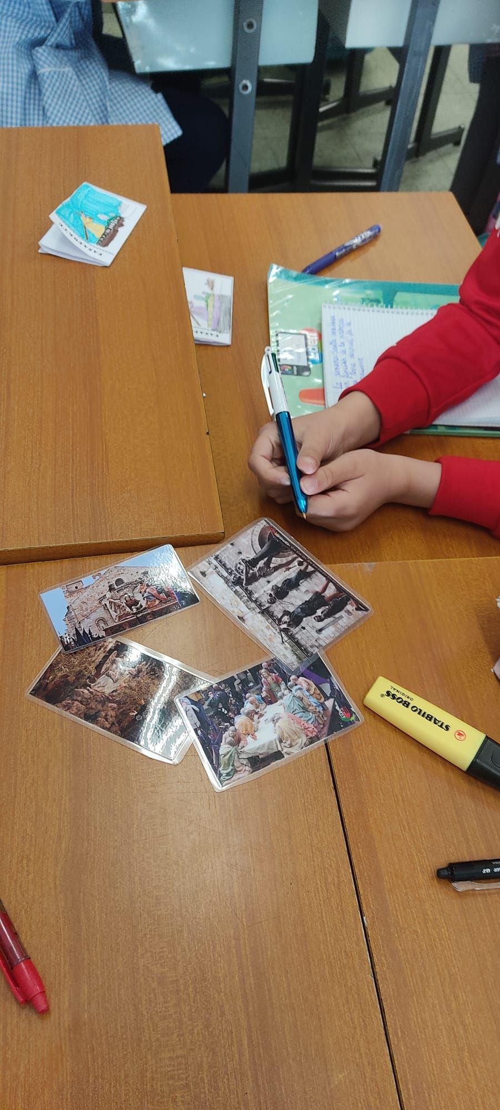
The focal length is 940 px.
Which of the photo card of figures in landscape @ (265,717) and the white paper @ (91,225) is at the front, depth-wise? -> The photo card of figures in landscape.
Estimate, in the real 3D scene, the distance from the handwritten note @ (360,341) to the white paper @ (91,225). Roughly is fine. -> 267 millimetres.
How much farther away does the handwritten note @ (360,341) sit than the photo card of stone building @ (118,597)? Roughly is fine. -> 225 millimetres.
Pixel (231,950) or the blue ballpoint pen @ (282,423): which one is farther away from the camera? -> The blue ballpoint pen @ (282,423).
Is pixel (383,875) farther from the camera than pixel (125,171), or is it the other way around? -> Pixel (125,171).
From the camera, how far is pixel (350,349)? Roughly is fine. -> 875 millimetres.
